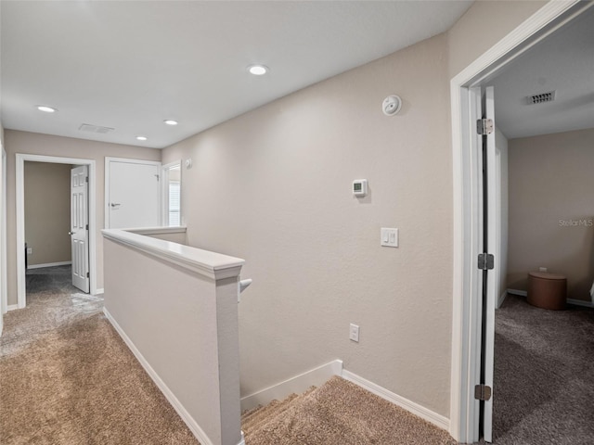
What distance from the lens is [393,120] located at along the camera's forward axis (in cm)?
190

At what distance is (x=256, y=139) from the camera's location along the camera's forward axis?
307cm

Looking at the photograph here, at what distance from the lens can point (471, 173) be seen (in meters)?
1.54

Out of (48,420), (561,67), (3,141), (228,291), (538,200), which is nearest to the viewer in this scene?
(228,291)

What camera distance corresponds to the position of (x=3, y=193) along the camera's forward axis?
3.46m

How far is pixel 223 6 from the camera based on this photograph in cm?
151

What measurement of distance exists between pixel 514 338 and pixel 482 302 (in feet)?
6.33

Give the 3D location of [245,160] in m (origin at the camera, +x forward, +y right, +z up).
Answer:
(3.21, -0.58, 0.70)

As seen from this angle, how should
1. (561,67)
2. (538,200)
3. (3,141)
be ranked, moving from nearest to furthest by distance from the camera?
(561,67)
(3,141)
(538,200)

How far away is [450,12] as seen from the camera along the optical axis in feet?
5.00

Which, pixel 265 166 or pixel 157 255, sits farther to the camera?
pixel 265 166

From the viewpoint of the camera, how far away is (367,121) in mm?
2055

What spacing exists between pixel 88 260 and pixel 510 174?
6731mm

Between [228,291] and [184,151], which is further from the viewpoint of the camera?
[184,151]

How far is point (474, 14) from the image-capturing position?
1436 mm

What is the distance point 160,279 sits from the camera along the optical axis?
6.10ft

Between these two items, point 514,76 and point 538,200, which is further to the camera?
point 538,200

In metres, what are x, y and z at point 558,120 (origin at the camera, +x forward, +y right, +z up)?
(3.45, 3.18, 1.25)

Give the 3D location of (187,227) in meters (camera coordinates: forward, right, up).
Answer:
(4.35, -1.69, -0.08)

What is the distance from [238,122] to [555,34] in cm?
285

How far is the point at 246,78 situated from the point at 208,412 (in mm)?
2342

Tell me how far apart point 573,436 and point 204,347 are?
7.17 feet

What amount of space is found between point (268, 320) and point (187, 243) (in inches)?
80.3
